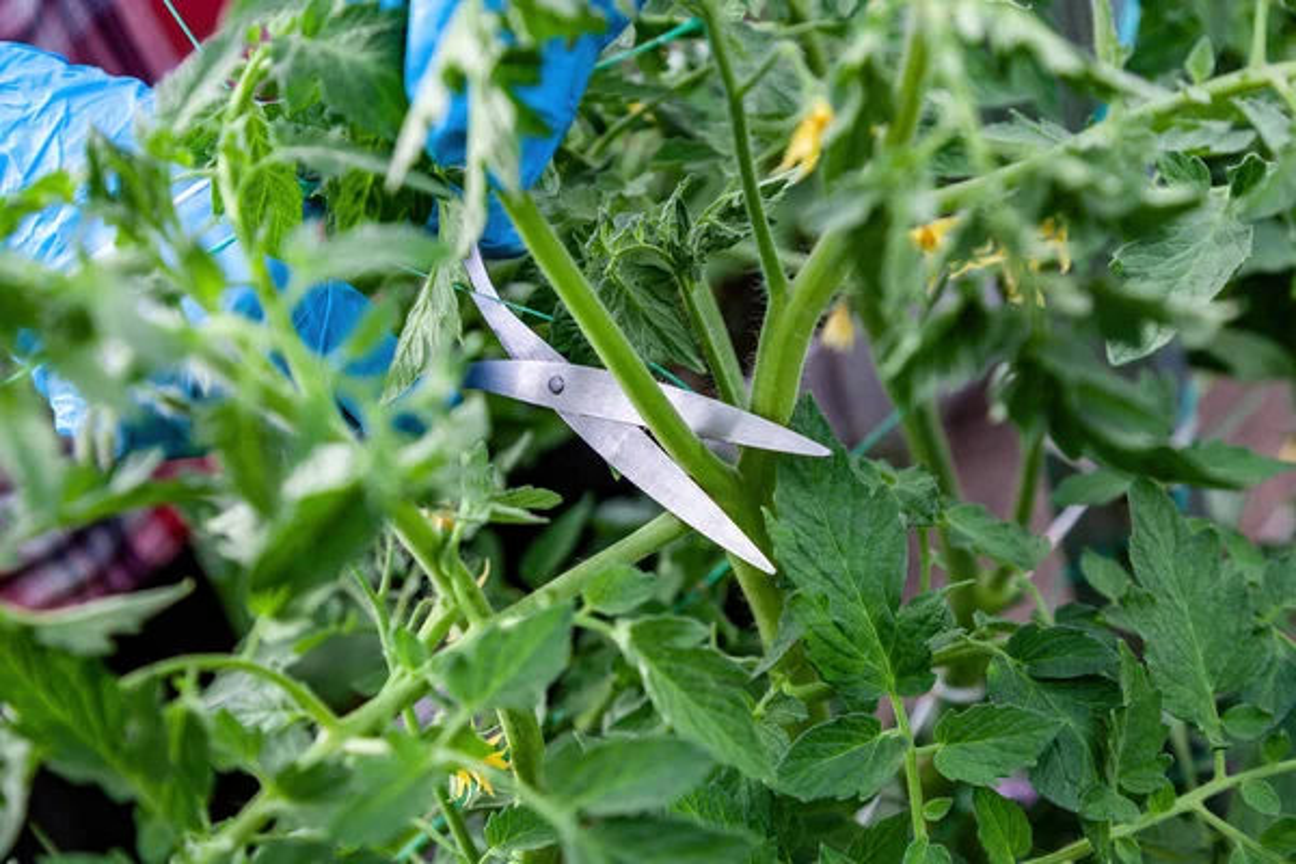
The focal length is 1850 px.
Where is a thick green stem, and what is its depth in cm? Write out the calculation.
Location: (618, 351)
Edge pixels: (504, 193), (729, 504)
Size in the image = sqrt((729 - 504)^2 + (504 - 193)^2) = 384 px
Physical size: about 9.4 cm
Distance = focal length * physical size / size in the image = 1850 * 9.4 / 384 = 45.3 cm
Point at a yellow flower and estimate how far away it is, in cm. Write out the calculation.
Location: (808, 139)
Edge pixels: (798, 178), (826, 100)
Size in the image = sqrt((826 - 798)^2 + (178 - 100)^2) = 83 px
Physical size: about 2.7 cm
Distance = focal length * physical size / size in the image = 1850 * 2.7 / 83 = 60.2 cm
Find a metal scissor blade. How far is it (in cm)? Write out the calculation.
Location: (621, 409)
Edge pixels: (469, 370), (828, 452)
Size in the image = sqrt((828 - 469)^2 + (452 - 370)^2) = 368 px
Physical size: about 10.0 cm
Distance = focal length * physical size / size in the image = 1850 * 10.0 / 368 = 50.3 cm
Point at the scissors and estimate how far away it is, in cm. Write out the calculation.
Location: (623, 422)
Edge pixels: (467, 271), (770, 564)
Size in the image = sqrt((770 - 467)^2 + (564 - 271)^2) = 421 px
Physical size: about 11.4 cm
Distance = focal length * physical size / size in the image = 1850 * 11.4 / 421 = 50.1 cm
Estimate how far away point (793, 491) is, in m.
0.482
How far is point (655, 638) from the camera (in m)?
0.407
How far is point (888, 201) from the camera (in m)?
0.345
